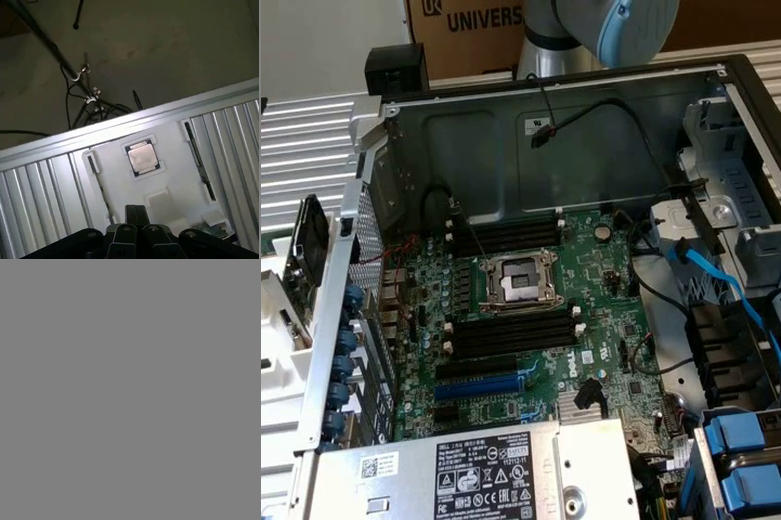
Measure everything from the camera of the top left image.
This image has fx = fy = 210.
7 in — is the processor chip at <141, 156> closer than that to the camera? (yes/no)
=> No
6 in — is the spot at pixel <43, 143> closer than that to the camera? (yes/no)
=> No
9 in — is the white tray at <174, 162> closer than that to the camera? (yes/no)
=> No
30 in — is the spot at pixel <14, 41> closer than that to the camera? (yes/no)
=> No
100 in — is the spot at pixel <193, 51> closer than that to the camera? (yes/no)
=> Yes
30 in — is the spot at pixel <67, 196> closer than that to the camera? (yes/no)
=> Yes
